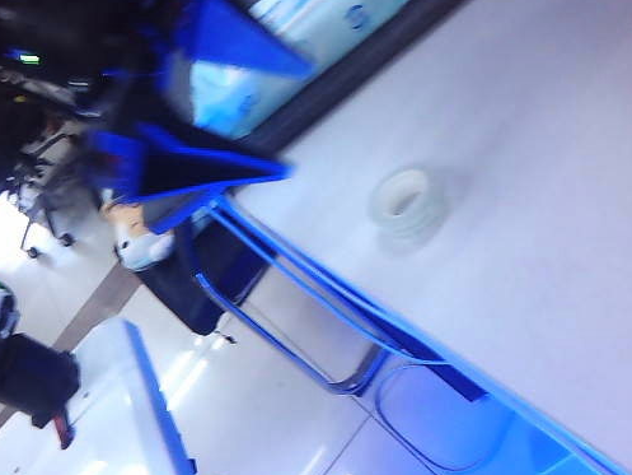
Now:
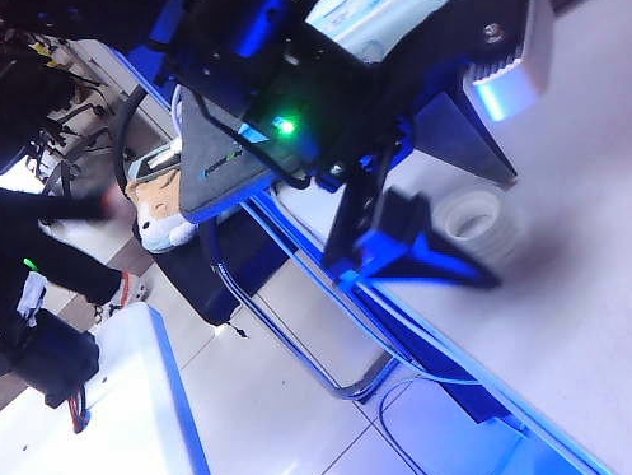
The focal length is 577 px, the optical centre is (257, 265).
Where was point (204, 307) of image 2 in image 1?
[189, 318]
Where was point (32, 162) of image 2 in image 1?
[13, 197]
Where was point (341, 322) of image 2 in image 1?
[330, 319]
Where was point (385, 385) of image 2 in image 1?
[379, 375]
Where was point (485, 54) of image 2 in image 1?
moved
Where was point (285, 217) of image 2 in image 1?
[248, 220]
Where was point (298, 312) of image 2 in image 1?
[287, 315]
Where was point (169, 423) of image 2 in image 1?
[149, 427]
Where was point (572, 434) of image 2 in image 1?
[507, 385]
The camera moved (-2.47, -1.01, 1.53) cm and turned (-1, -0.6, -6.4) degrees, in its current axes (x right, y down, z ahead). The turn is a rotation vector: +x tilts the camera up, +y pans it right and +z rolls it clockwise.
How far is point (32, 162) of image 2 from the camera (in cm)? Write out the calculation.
Match in image 1: (13, 197)
Lens distortion: small
Without the rotation = (13, 197) rotated by (1, 0.6, 6.4) degrees = (29, 161)
Parallax in x = 29 - 32 = -3 px, too small to triangulate
Depth by eye: about 301.0 cm
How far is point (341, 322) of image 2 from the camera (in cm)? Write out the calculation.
Match in image 1: (330, 319)
Lens distortion: small
Without the rotation = (330, 319) rotated by (1, 0.6, 6.4) degrees = (330, 317)
Parallax in x = 330 - 341 = -11 px
Pixels from centre = 330 - 257 = 73 px
Depth = (focal length * move right - pixels from centre * move ahead) / parallax = (577 * (-2.47) - 73 * 1.53) / (-11) = (-1425.19 - 111.69) / (-11) = -1536.88 / (-11) = 139.7 cm
